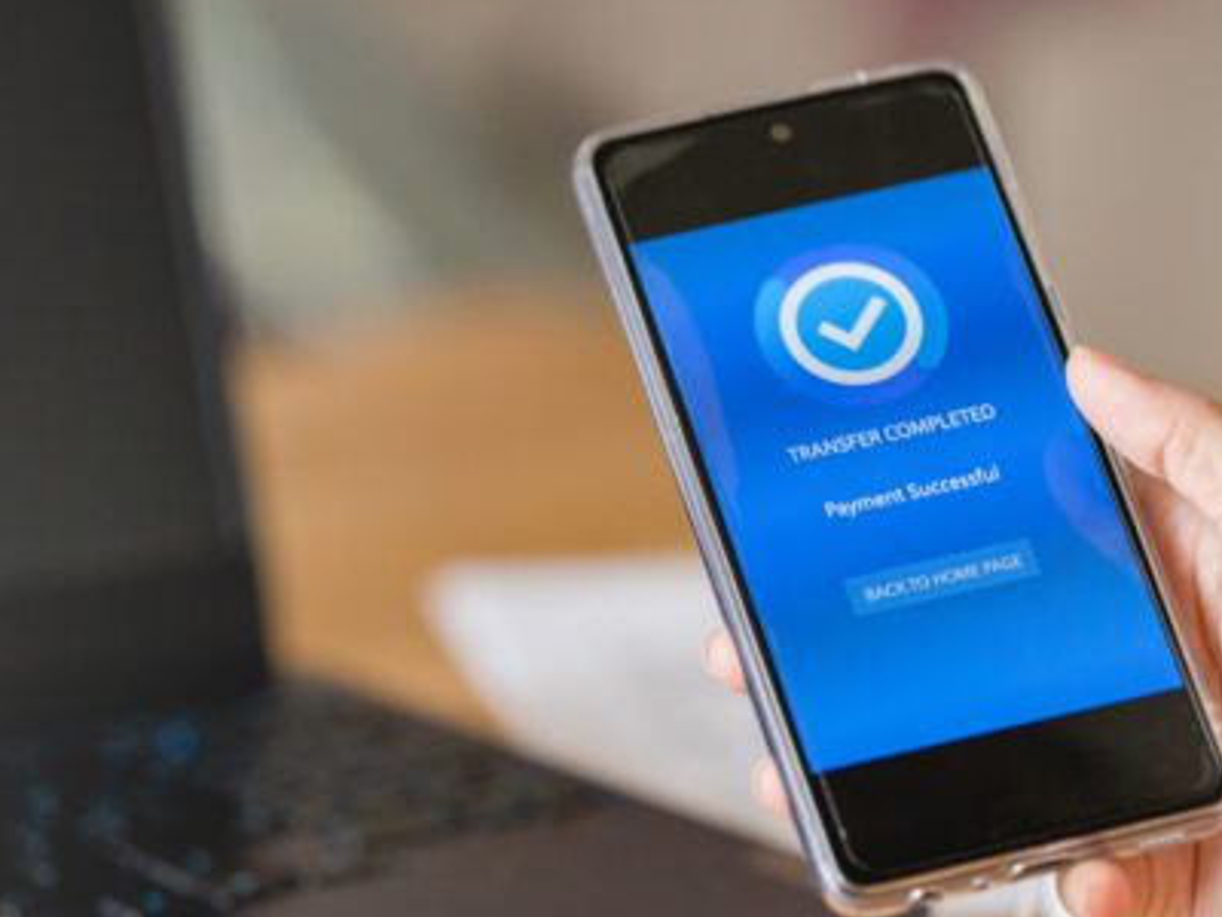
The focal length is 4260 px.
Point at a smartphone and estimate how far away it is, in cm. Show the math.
Location: (902, 490)
Edge pixels: (743, 111), (1055, 863)
Apparent size = sqrt((1055 - 743)^2 + (863 - 111)^2) = 814 px
Physical size: about 16.3 cm
Distance from the camera = focal length * physical size / apparent size = 4260 * 16.3 / 814 = 85.3 cm
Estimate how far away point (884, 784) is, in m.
0.838
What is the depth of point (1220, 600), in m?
0.887
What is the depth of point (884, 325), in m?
0.864
